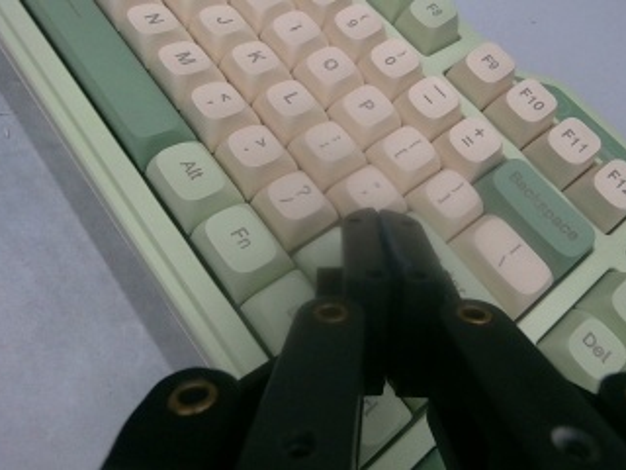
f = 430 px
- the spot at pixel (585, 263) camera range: 12 cm
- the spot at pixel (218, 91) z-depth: 13 cm
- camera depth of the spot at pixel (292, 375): 6 cm
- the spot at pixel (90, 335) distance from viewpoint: 12 cm
